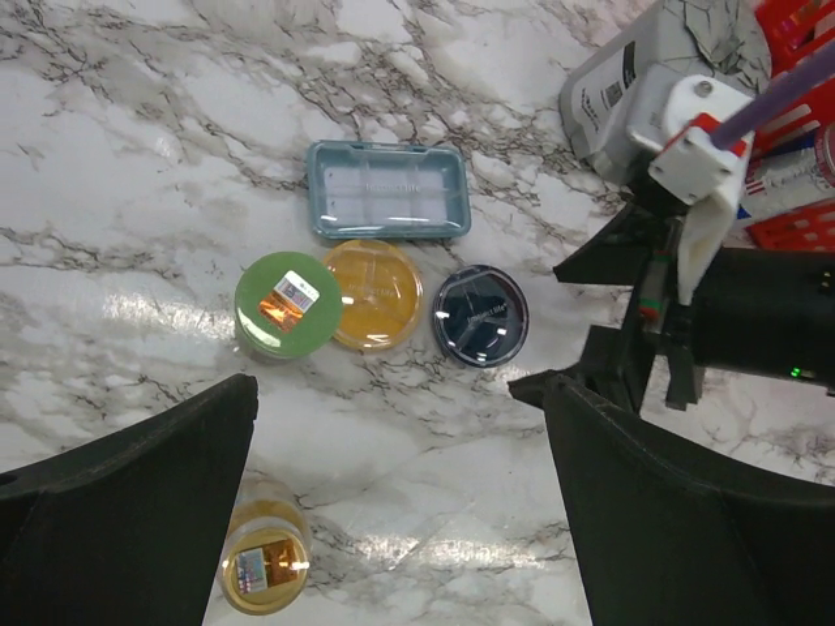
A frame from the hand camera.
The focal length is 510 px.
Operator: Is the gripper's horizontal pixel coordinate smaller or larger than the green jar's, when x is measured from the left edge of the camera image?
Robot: larger
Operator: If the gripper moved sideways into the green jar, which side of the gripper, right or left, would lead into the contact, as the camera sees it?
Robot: left
